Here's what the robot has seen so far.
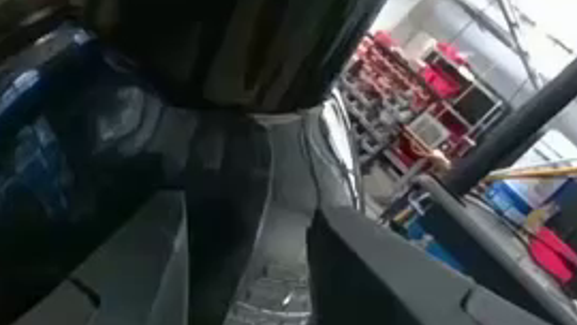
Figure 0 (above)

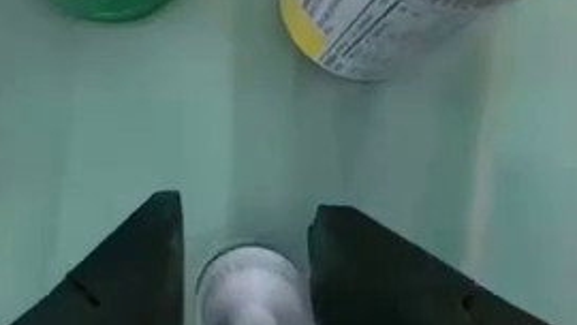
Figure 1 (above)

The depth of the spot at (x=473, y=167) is 14 centimeters.
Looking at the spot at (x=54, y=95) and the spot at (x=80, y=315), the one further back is the spot at (x=54, y=95).
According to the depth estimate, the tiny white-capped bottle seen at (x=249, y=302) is 9 centimeters from the camera.
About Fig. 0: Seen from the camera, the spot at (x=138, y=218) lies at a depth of 9 centimeters.
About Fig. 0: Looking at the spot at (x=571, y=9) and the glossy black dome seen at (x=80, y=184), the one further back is the spot at (x=571, y=9).
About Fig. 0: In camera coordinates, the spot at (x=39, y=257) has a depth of 10 centimeters.
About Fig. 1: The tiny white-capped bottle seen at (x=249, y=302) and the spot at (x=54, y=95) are 6 centimeters apart.
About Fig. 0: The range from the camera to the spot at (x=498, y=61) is 319 centimeters.
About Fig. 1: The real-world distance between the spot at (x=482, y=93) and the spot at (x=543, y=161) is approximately 2 centimeters.
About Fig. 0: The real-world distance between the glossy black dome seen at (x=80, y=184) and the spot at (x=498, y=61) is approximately 326 centimeters.
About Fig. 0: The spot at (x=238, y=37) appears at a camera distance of 11 centimeters.
